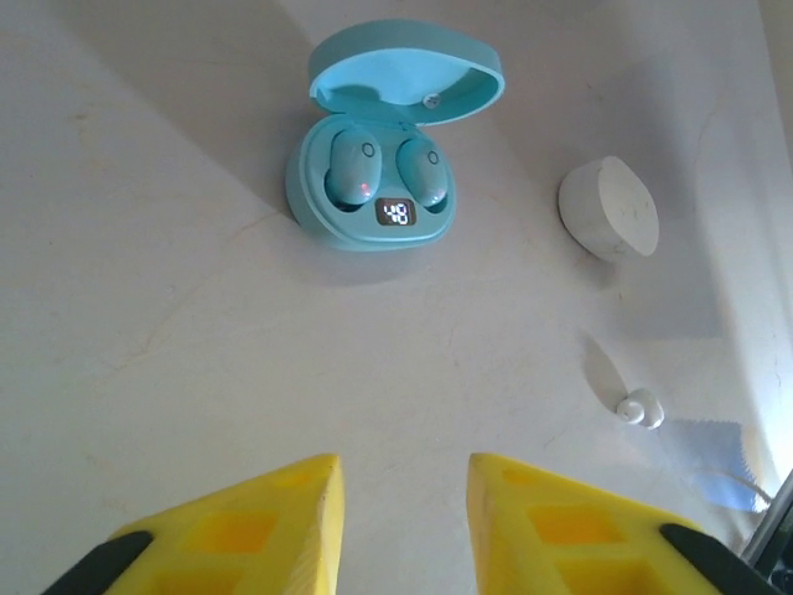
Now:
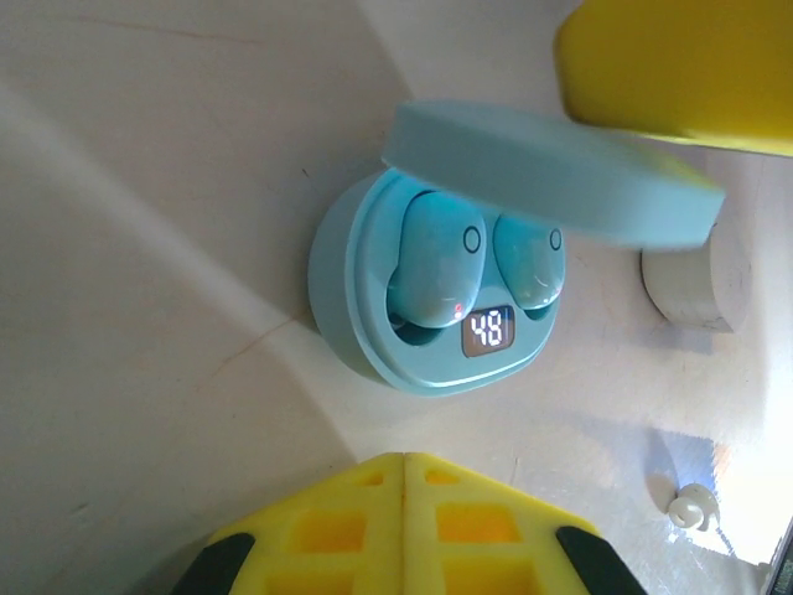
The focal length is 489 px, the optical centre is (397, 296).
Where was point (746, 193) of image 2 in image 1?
[678, 163]
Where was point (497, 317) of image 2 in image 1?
[403, 208]
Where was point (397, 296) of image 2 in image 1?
[331, 185]
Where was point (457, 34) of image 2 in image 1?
hidden
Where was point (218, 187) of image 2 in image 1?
[232, 138]
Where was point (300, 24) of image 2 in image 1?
[271, 53]
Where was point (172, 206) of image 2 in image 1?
[209, 147]
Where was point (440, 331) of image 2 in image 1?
[361, 206]
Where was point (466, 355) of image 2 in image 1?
[381, 223]
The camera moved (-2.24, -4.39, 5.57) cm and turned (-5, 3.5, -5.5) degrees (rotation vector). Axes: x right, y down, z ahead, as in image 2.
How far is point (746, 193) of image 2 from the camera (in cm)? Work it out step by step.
In image 1: (678, 163)
Lens distortion: small
Without the rotation = (678, 163) rotated by (5, -3.5, 5.5) degrees = (659, 148)
Parallax in x = 659 − 746 = -87 px
Pixels from centre = 659 − 397 = 262 px
Depth = (focal length × move right − pixels from centre × move ahead) / parallax = (489 × (-2.24) − 262 × 5.57) / (-87) = (-1095.36 − 1459.34) / (-87) = -2554.7 / (-87) = 29.4 cm
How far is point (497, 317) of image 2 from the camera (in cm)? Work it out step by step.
In image 1: (403, 208)
Lens distortion: small
Without the rotation = (403, 208) rotated by (5, -3.5, 5.5) degrees = (384, 163)
Parallax in y = 163 − 317 = -154 px
Pixels from centre = 163 − 296 = -133 px
Depth = (focal length × move down − pixels from centre × move ahead) / parallax = (489 × (-4.39) − (-133) × 5.57) / (-154) = (-2146.71 − (-740.81)) / (-154) = -1405.9 / (-154) = 9.1 cm
